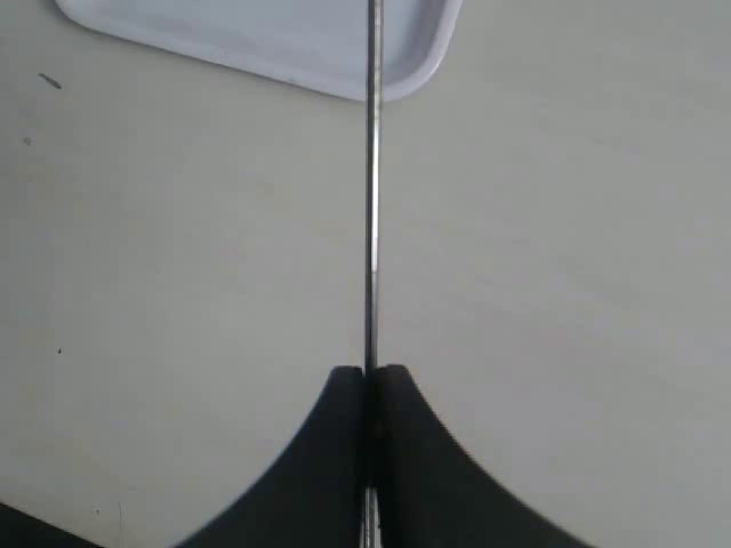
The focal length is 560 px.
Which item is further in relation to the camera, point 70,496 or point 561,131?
point 70,496

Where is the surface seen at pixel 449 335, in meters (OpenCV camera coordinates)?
(0.038, 0.037, 0.254)

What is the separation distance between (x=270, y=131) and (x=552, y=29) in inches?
5.20

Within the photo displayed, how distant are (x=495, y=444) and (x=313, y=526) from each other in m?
0.21

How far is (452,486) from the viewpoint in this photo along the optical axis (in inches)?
2.91

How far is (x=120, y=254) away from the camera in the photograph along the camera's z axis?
27.8 cm

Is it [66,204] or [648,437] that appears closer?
[648,437]

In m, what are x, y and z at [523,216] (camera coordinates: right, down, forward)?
(0.070, -0.016, 0.247)

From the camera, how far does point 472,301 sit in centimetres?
25.2

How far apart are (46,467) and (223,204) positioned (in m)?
0.16

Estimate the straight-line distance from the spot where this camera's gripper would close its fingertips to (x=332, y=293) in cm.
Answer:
14.3

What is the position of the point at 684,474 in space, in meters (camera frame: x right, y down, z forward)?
(0.136, 0.094, 0.241)

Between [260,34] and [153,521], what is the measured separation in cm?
24.1

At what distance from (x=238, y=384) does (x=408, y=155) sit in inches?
5.30

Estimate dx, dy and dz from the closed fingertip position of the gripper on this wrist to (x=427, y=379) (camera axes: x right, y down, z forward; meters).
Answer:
(0.027, 0.024, 0.136)

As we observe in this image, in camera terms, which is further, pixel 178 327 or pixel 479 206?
pixel 178 327

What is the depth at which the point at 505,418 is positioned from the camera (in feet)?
0.82

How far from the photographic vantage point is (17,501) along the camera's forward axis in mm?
292

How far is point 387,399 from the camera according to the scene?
0.329 feet

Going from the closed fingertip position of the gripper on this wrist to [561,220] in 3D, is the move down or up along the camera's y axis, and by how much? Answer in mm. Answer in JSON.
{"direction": "up", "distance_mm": 47}

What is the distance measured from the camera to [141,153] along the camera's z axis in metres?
0.27

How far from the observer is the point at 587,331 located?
0.802 ft

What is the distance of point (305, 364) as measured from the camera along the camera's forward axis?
0.869 ft

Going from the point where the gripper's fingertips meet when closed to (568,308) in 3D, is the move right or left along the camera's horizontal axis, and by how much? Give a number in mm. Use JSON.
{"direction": "right", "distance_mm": 87}
